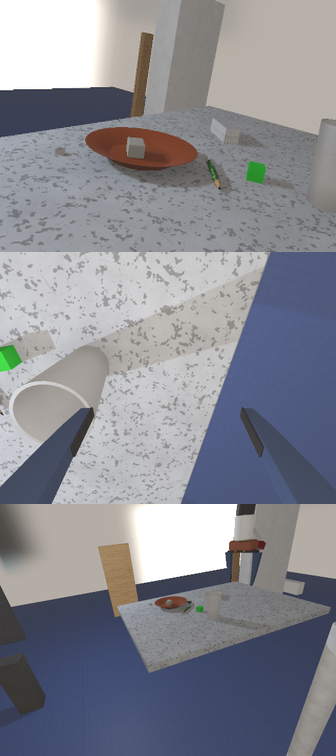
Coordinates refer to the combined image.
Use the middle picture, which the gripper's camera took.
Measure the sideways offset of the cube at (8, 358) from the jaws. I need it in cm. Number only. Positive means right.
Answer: -18.3
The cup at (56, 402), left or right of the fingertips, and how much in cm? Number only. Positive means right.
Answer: -11.6
